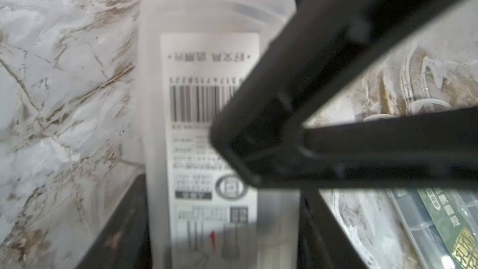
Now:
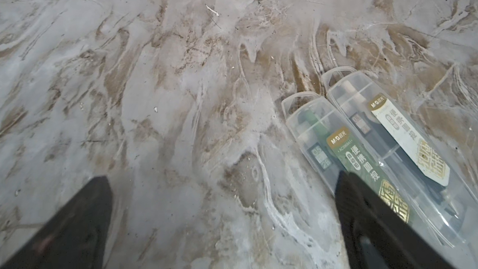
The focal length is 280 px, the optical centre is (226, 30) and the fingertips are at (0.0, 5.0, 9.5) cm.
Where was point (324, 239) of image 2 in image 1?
[386, 263]
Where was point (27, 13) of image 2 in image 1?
out of view
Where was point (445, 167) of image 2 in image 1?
out of view
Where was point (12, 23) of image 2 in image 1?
out of view
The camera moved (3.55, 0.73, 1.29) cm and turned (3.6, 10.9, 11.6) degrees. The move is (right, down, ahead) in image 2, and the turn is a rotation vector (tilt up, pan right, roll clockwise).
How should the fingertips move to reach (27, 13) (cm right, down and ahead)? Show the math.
Match in image 1: out of view, so can't triangulate
Depth ≈ 26.5 cm
Right of the camera = (x − centre x) × depth / focal length = (27 − 226) × 26.5 / 280 = -18.8 cm
Down from the camera = (y − centre y) × depth / focal length = (13 − 30) × 26.5 / 280 = -1.6 cm
From the fingertips = (right, down, depth) − fingertips = (-18.8, -1.6, 26.5) − (0.0, 5.0, 9.5) = (-18.8, -6.6, 17.0) cm
Between the fingers? no
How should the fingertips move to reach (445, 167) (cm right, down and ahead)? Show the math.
Match in image 1: out of view, so can't triangulate
Depth ≈ 21.2 cm
Right of the camera ≈ 16.6 cm
Down from the camera ≈ 9.7 cm
From the fingertips = (right, down, depth) − fingertips = (16.6, 9.7, 21.2) − (0.0, 5.0, 9.5) = (16.6, 4.7, 11.7) cm
Between the fingers? no
